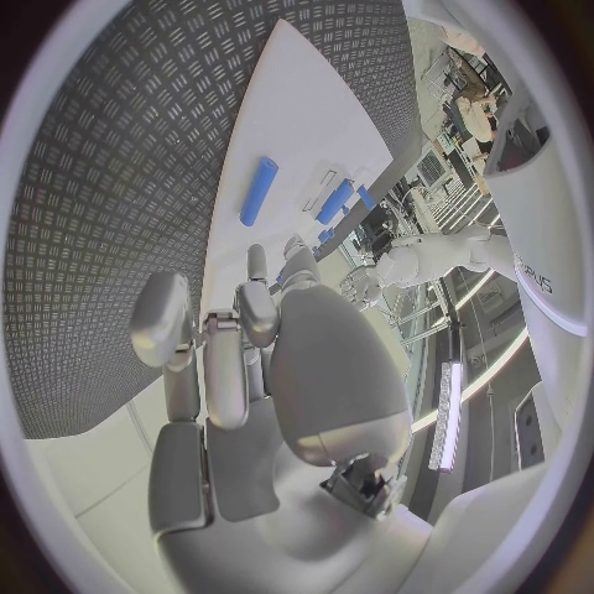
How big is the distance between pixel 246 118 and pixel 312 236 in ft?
0.890

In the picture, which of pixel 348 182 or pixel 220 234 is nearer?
pixel 220 234

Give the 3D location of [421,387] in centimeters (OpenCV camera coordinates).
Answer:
(176.0, 99.3, 172.5)

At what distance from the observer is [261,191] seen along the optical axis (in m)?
0.114

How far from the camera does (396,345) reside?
1.197 meters

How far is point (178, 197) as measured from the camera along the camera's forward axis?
3.53 inches

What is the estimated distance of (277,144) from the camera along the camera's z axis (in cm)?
10.6

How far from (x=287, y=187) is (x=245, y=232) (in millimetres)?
59

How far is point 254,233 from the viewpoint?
185 millimetres

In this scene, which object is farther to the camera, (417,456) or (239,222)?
(417,456)

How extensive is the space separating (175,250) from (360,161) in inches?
10.17

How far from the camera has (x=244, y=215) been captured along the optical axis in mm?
130

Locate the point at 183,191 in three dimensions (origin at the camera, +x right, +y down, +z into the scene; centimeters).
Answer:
(-7.2, -5.6, 8.9)

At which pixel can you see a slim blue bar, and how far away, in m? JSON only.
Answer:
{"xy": [258, 189], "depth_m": 0.113}

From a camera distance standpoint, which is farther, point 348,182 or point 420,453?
point 420,453

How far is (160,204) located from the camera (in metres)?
0.082

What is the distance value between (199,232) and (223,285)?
0.107 meters

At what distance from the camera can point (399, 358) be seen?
1.180 metres
